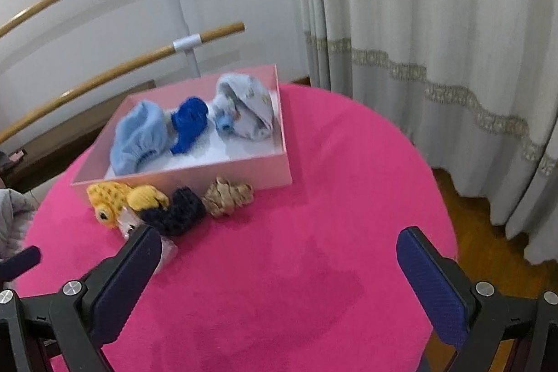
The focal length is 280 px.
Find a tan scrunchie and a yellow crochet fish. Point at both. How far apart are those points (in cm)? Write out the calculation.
Tan scrunchie: pixel (231, 199), depth ≈ 26.9 cm
Yellow crochet fish: pixel (112, 203), depth ≈ 26.5 cm
Offset across the image ≈ 13.5 cm
Depth offset = 26.9 - 26.5 = 0.4 cm
Distance = √(offset across the image² + depth offset²) = √(13.5² + 0.4²) = 13.5 cm
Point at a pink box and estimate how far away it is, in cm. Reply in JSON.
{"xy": [235, 174], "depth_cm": 28.5}
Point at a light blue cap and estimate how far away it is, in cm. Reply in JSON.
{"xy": [140, 138], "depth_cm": 34.9}
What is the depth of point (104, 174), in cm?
36.9
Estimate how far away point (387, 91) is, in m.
1.251
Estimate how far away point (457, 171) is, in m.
1.010
